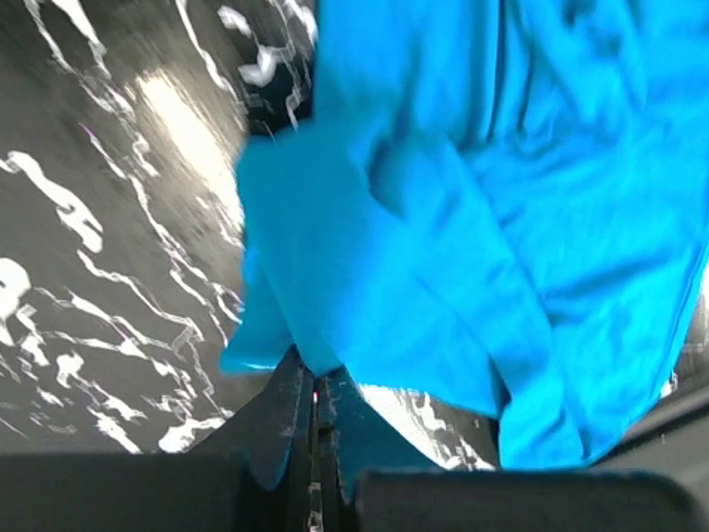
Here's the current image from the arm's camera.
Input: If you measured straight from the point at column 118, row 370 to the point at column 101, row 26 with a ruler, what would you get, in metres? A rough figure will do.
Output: ~0.17 m
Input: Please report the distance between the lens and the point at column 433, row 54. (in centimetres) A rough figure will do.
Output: Close to 25 cm.
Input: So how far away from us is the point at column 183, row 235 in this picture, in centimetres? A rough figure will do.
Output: I'd say 27 cm.
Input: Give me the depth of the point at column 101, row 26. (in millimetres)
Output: 224 mm.
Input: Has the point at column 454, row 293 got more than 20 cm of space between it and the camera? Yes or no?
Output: yes
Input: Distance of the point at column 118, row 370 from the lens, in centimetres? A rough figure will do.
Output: Looks like 30 cm.
